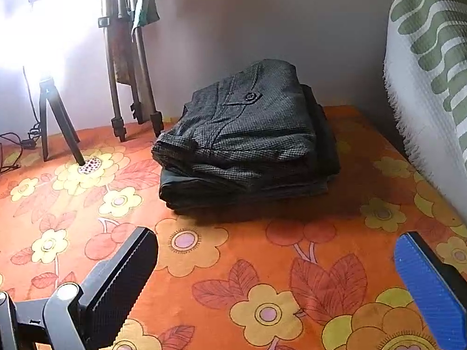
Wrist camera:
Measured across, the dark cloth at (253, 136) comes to 243 mm.
